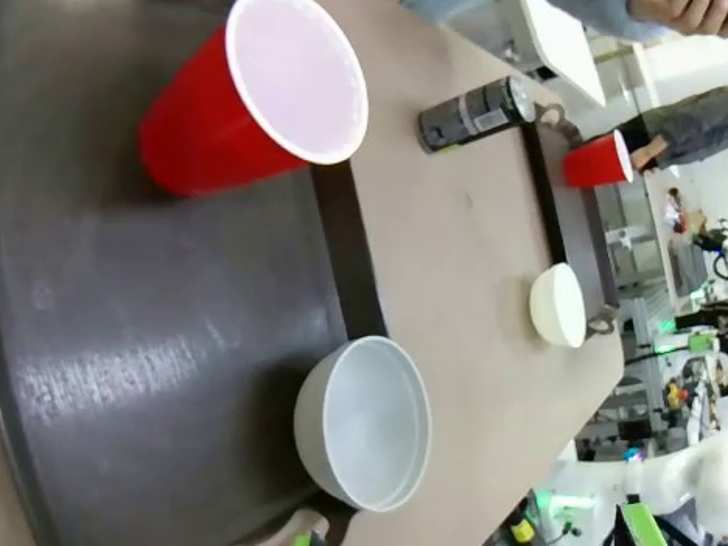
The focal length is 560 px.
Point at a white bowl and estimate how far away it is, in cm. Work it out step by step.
Pixel: (361, 411)
Endpoints: (362, 338), (362, 507)
Size in the image = 507 - 338 = 169 px
Actual size ~ 11.3 cm
Distance from the camera = focal length * actual size / size in the image = 560 * 11.3 / 169 = 37.4 cm
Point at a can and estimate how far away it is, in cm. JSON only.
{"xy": [500, 106], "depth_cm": 51.5}
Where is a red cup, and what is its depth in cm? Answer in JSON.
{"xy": [599, 162], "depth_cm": 93.5}
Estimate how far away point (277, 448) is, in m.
0.356
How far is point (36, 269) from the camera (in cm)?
22.5
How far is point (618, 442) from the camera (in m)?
3.433
